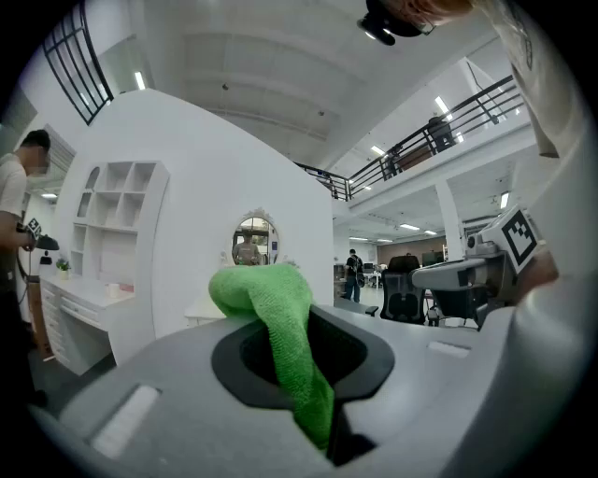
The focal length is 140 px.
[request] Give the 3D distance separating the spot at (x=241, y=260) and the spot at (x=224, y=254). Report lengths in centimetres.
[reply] They're about 16.8 centimetres apart.
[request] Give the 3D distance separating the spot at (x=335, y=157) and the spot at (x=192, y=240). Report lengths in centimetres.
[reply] They're about 539.7 centimetres apart.
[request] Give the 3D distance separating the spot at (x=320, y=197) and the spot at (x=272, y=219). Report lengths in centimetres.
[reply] They're about 73.7 centimetres apart.
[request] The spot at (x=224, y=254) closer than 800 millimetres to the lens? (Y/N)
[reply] N
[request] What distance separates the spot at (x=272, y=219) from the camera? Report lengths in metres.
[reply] Roughly 1.455 metres from the viewpoint.
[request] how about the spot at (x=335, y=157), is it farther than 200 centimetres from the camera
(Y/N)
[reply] Y
